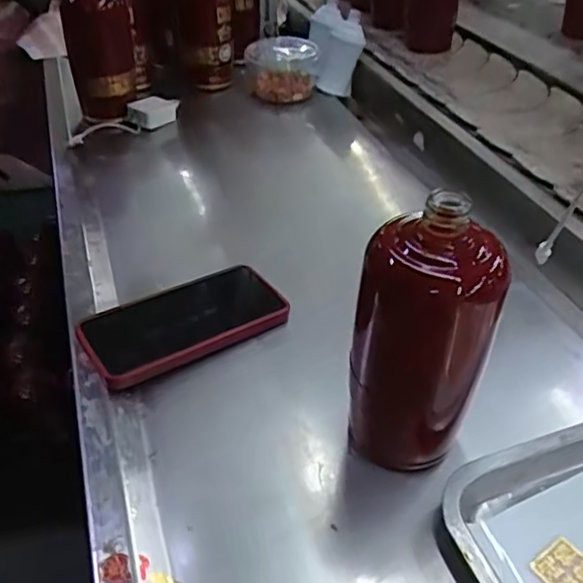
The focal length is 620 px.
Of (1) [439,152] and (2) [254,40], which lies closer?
(1) [439,152]

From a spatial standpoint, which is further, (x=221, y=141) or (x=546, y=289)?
(x=221, y=141)

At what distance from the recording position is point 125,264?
1.042 metres

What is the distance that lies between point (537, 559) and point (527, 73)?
80.2 cm

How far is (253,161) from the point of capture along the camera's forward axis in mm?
1101

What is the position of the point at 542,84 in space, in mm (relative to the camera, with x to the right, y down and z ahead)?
(378, -312, 933)

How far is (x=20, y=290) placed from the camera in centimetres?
127.4

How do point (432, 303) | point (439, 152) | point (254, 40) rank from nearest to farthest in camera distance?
point (432, 303) < point (439, 152) < point (254, 40)

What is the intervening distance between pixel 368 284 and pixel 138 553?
0.213m

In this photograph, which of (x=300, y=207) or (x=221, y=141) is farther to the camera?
(x=300, y=207)

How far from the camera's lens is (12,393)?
1.059 meters

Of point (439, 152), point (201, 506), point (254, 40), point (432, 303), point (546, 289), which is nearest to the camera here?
point (432, 303)

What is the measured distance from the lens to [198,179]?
1.044 meters

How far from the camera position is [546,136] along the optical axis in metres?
0.794

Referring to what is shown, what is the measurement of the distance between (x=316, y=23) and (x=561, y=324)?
0.675 metres

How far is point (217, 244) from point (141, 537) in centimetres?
85.2

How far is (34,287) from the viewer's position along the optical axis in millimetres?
1277

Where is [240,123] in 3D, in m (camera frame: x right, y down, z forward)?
(-0.083, -0.273, 1.008)

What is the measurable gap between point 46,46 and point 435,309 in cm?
100.9

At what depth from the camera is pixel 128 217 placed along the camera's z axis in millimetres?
956

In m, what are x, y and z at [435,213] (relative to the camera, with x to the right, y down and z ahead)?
(0.079, -0.043, 0.342)

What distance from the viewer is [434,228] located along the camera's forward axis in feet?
1.135

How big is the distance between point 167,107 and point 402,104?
0.339 meters
